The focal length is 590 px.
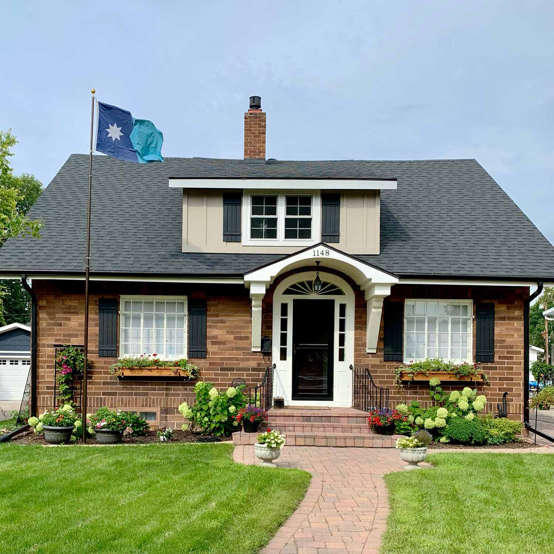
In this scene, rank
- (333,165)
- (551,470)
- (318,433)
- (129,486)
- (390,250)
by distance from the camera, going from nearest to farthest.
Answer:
1. (129,486)
2. (551,470)
3. (318,433)
4. (390,250)
5. (333,165)

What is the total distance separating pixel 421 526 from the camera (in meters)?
5.66

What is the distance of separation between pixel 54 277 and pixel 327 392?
5.95 meters

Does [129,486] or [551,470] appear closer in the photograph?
[129,486]

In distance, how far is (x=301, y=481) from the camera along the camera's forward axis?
740cm

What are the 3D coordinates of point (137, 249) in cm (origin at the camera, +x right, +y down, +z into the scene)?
(-294, -58, 1242)

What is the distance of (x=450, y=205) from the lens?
14250 mm

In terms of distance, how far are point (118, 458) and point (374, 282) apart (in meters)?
5.35

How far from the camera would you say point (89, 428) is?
10.5 metres

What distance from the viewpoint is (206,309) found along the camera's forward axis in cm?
1194

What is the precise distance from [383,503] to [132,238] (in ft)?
27.4

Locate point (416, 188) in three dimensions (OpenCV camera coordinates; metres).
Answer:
(3.56, -2.26, 15.03)

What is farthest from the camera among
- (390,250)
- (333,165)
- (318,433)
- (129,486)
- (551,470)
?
(333,165)

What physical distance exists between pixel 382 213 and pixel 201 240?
4.36 meters

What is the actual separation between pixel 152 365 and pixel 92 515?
586 cm

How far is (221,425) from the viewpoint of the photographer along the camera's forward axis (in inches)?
420

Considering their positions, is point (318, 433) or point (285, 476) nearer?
point (285, 476)

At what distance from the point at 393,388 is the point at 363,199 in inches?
158

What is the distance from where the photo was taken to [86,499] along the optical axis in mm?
6414

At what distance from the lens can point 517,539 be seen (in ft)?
17.7

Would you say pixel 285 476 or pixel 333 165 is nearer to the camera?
pixel 285 476

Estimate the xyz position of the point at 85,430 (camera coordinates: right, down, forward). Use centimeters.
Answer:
(-337, 270, 1032)

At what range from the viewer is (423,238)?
12992mm
